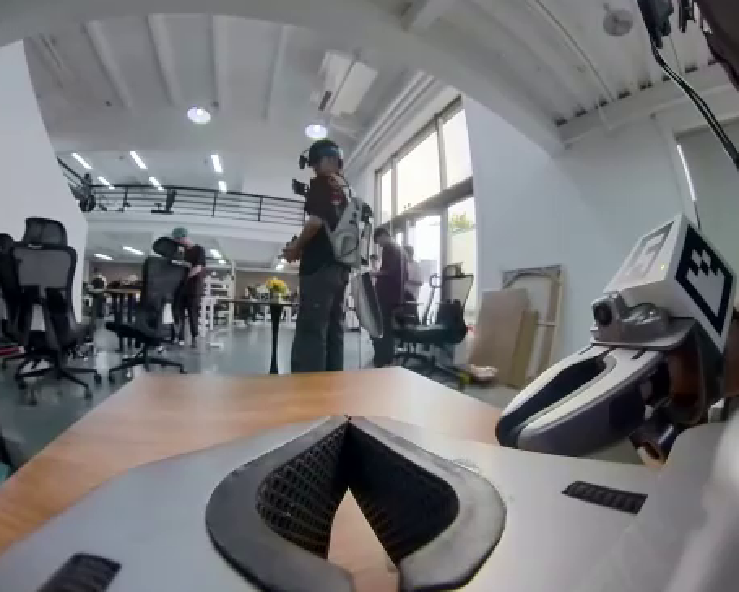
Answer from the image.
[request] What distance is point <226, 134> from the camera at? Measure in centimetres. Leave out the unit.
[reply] 485.4
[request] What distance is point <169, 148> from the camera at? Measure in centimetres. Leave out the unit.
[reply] 462.7
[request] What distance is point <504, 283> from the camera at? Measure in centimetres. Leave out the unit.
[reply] 276.6
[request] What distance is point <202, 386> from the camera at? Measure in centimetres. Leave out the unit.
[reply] 62.9
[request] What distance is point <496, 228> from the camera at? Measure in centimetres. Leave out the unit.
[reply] 290.6
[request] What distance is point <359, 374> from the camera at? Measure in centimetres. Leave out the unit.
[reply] 96.7
